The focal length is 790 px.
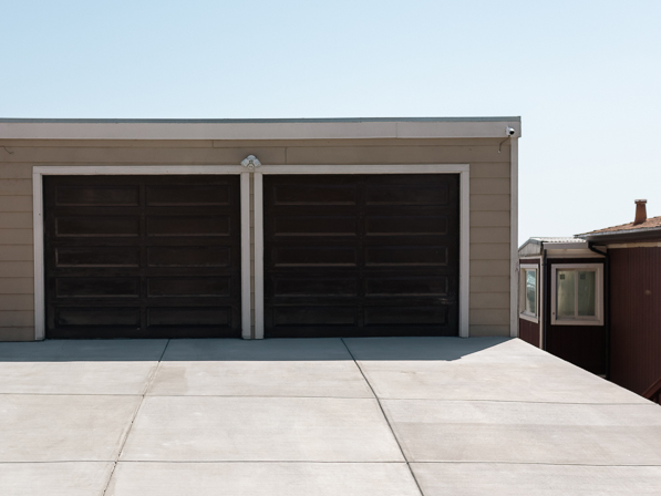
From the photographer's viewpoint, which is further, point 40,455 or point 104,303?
point 104,303

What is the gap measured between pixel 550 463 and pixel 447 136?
5.83 meters

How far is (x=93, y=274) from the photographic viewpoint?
1028cm

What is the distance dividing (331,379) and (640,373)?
380 inches

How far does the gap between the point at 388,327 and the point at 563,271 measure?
7.67m

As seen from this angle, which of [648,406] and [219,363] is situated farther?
[219,363]

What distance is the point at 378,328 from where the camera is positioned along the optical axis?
35.4ft

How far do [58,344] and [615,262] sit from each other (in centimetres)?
1178

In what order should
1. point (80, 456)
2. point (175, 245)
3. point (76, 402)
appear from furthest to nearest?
point (175, 245), point (76, 402), point (80, 456)

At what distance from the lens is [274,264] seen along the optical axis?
10.6 meters

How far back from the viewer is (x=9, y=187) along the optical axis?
32.8 feet

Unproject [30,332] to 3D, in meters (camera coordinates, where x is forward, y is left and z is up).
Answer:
(10.10, 3.97, -1.11)

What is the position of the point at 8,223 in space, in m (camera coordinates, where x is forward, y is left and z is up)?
(9.99, 4.20, 0.33)

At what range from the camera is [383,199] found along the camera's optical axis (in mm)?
10772

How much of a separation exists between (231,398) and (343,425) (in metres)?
1.28

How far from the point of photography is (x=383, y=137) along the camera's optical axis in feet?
34.8

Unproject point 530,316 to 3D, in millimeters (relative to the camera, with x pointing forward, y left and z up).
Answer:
(18087, -4416, -1529)

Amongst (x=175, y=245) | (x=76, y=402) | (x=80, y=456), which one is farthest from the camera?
(x=175, y=245)

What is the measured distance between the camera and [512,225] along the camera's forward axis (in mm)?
10816

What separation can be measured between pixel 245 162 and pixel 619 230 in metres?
9.09

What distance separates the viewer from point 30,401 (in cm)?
693

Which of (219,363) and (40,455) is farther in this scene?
(219,363)

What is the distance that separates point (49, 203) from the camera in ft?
33.3
